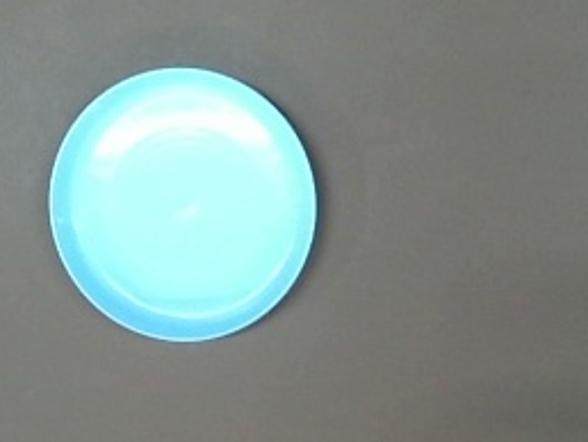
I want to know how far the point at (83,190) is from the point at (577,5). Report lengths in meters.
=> 0.355 meters
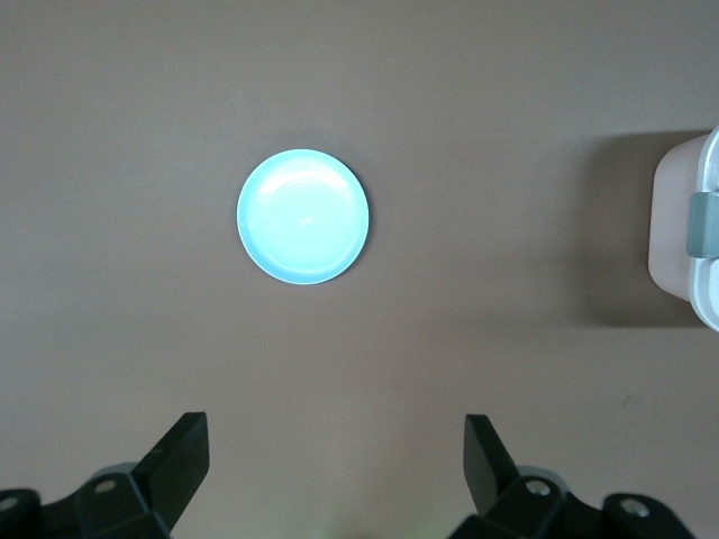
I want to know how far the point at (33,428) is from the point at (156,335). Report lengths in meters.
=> 0.288 meters
